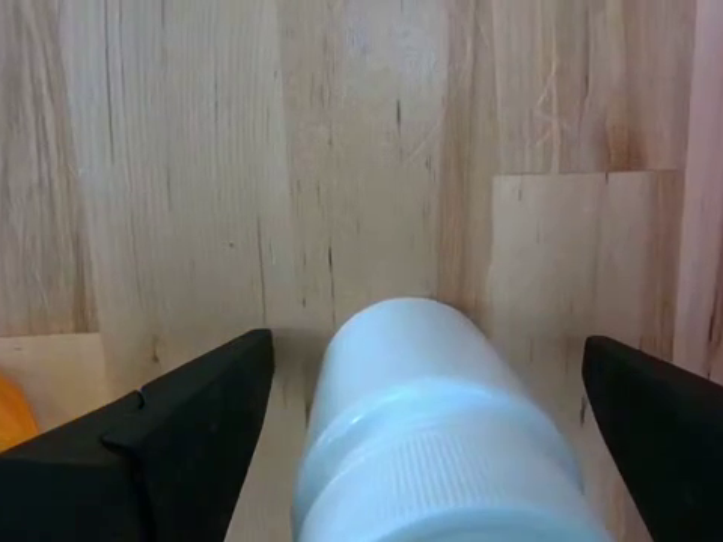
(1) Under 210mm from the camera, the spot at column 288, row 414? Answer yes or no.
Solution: Yes.
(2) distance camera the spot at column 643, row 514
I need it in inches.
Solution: 3.3in.
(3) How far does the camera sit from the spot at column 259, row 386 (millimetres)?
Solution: 99mm.
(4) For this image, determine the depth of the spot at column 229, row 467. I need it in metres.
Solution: 0.086m.
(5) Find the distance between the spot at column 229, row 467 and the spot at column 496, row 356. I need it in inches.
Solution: 2.0in.
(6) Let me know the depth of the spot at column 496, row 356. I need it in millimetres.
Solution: 87mm.
